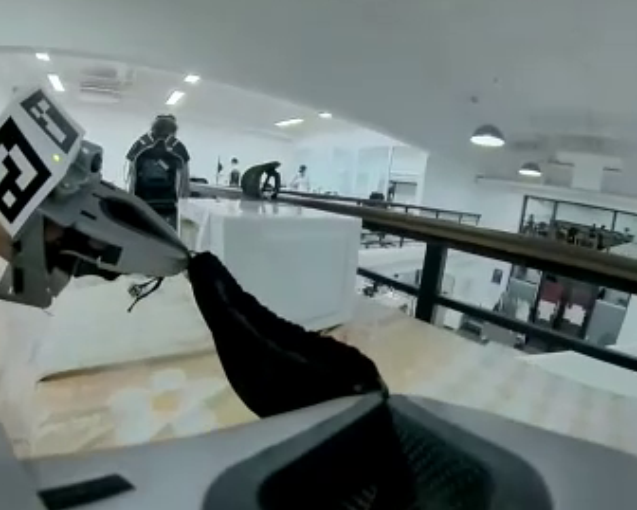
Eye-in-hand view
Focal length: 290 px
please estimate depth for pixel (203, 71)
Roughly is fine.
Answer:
8 ft
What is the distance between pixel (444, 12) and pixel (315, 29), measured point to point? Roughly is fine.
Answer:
5 ft
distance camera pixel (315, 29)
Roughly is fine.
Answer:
9 ft
